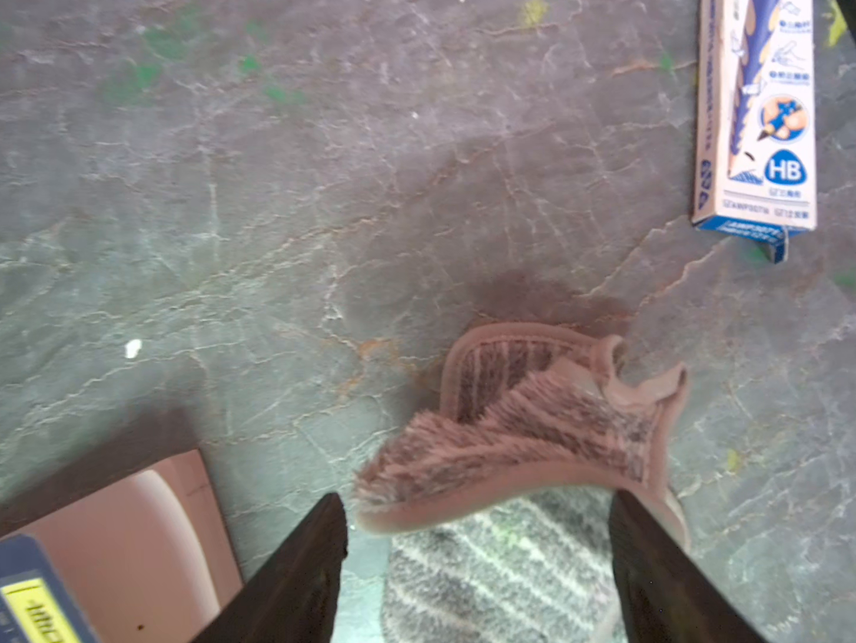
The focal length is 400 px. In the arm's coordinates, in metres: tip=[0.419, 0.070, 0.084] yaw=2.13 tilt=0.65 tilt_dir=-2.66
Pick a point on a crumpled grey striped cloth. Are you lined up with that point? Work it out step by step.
Crumpled grey striped cloth: at (517, 435)
Going straight down, the gripper lands at: (473, 496)
Error right in the picture ≈ 0.015 m
Error up in the picture ≈ 0.014 m
Picture right, in the arm's axes = (cos(yaw), sin(yaw)) = (cos(2.13), sin(2.13)) = (-0.531, 0.848)
Picture up, in the arm's axes = (-sin(yaw), cos(yaw)) = (-0.848, -0.531)
Move = error right × picture right + error up × picture up = 0.015 × (-0.531, 0.848) + 0.014 × (-0.848, -0.531) = (-0.020, 0.005) m
Target = tip + move = (0.419, 0.070) + (-0.020, 0.005) = (0.399, 0.075) m
Distance to move = √((-0.020)² + 0.005²) = 0.021 m
Lined up (within 0.02 m)? 0.021 ≥ 0.02, so no
